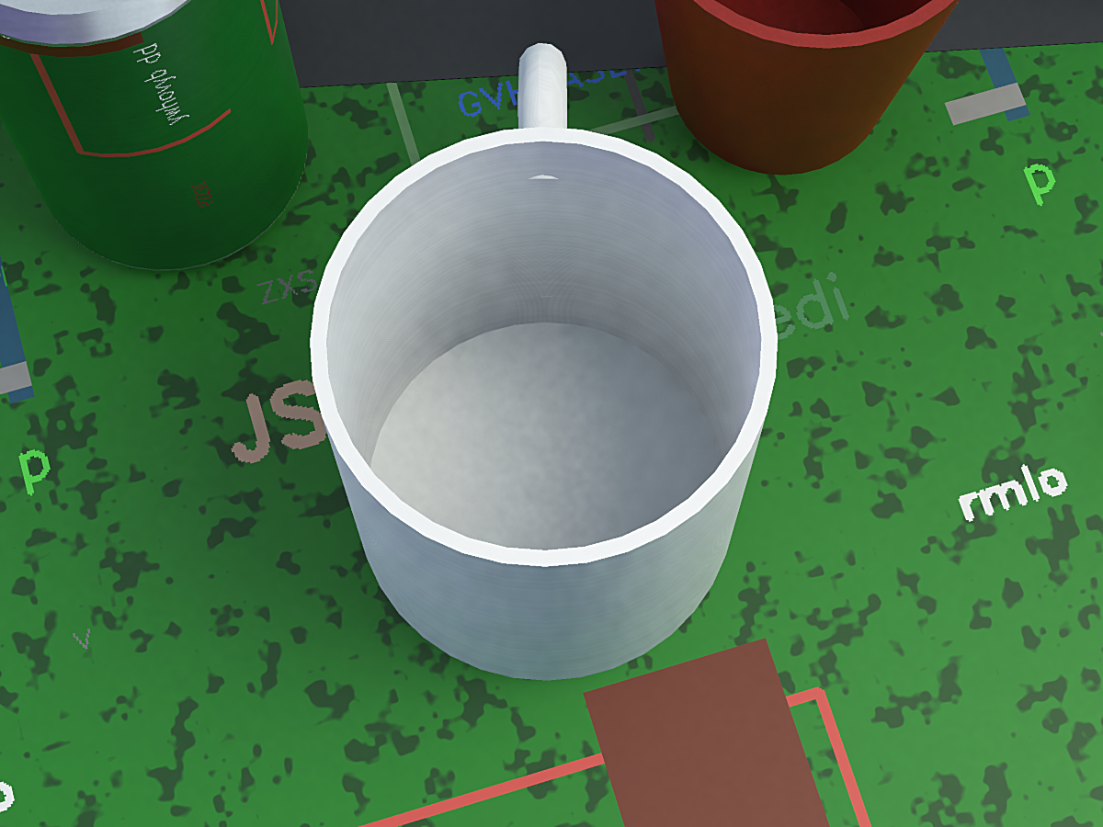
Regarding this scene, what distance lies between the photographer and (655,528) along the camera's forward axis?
407 millimetres

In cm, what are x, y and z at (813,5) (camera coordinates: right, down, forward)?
(6.4, -10.0, 55.0)

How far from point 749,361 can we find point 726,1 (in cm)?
14.3

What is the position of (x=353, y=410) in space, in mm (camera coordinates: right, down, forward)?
(-42, -1, 471)

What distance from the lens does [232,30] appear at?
17.61 inches

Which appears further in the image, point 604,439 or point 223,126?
point 604,439

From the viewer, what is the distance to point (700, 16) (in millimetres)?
462

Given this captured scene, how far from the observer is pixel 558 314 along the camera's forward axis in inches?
20.45

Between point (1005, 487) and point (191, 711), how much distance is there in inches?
7.55

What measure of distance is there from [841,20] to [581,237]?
11.5 centimetres

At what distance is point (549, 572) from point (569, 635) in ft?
0.180

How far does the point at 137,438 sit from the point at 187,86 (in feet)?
0.338

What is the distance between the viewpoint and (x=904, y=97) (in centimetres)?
54.7

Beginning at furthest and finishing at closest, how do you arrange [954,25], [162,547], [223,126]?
[954,25]
[162,547]
[223,126]

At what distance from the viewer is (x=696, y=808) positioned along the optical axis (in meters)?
0.494

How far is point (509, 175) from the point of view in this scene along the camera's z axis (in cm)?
44.4

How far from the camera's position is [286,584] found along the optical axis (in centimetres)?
50.9

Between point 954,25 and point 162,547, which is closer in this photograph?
point 162,547

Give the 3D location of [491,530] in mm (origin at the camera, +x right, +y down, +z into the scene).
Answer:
(-14, 27, 509)

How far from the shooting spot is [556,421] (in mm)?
517

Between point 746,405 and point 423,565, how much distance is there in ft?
0.238

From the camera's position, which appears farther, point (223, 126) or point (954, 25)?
point (954, 25)

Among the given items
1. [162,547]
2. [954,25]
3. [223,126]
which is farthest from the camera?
[954,25]
